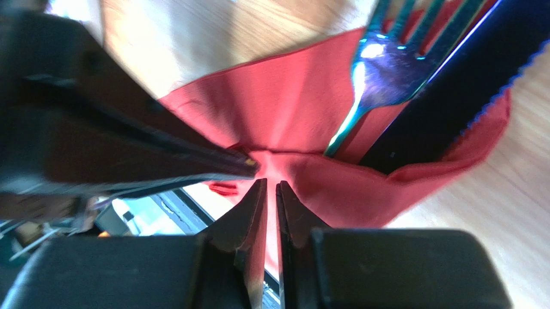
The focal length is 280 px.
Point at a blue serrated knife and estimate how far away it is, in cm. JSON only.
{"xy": [499, 47], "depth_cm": 6.9}
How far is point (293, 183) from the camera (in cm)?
15.2
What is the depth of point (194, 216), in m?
0.365
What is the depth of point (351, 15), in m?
0.089
